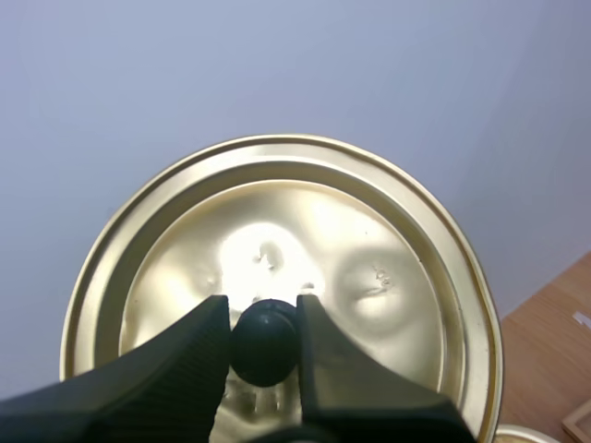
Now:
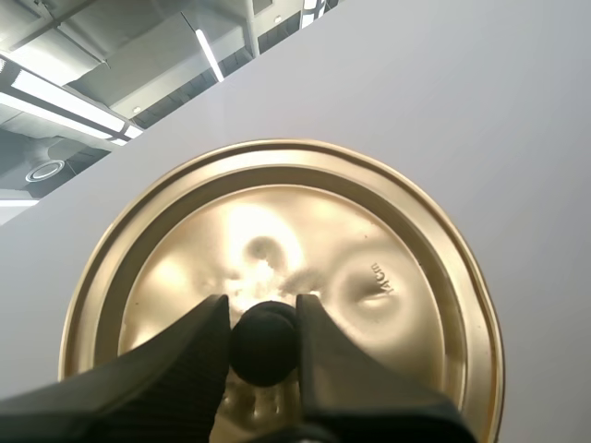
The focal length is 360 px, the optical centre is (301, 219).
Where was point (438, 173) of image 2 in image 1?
out of view
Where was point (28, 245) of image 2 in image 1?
out of view
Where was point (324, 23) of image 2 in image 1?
out of view
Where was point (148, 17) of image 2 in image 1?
out of view
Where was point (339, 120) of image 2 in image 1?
out of view
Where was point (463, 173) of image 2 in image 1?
out of view
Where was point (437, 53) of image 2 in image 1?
out of view
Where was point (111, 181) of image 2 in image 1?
out of view
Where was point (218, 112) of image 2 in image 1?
out of view
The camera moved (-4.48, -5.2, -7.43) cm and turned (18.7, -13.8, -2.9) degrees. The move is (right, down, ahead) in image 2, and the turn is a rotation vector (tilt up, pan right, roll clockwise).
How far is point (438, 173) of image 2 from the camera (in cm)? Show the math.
In image 1: out of view, so can't triangulate
Depth ≈ 34.4 cm
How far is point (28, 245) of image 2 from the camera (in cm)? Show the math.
In image 1: out of view, so can't triangulate
Depth ≈ 34.6 cm
